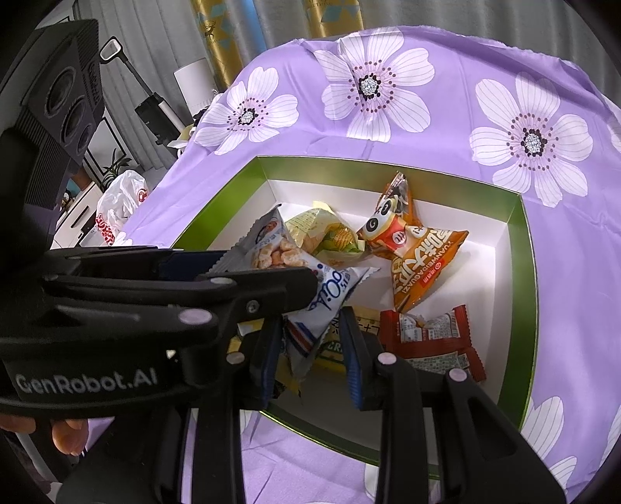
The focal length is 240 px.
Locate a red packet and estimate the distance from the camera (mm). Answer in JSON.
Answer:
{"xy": [431, 337], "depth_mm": 129}

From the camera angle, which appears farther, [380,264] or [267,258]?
[380,264]

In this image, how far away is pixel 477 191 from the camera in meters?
0.157

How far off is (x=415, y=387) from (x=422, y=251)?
0.113 metres

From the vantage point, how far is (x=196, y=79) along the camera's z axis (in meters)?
0.737

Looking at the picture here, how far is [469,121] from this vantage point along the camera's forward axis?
0.276 m

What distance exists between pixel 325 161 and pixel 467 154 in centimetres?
26.0

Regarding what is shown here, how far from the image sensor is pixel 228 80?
85.1 centimetres

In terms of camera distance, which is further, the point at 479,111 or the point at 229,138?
the point at 229,138

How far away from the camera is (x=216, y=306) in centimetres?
6.1

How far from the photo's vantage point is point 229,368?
2.73 inches

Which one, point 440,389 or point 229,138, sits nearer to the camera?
point 440,389

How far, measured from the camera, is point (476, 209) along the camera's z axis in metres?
0.170

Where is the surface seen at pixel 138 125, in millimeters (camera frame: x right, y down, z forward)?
(-1374, -1015, 1309)

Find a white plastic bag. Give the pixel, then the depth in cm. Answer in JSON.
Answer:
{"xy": [120, 201], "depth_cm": 57.9}

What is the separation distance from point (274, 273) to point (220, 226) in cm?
17.0

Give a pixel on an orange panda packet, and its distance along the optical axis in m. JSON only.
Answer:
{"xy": [411, 248], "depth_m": 0.160}

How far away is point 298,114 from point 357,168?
0.330 metres

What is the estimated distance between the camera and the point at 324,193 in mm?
249

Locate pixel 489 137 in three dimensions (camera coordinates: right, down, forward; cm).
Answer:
(28.2, -18.4, 26.6)
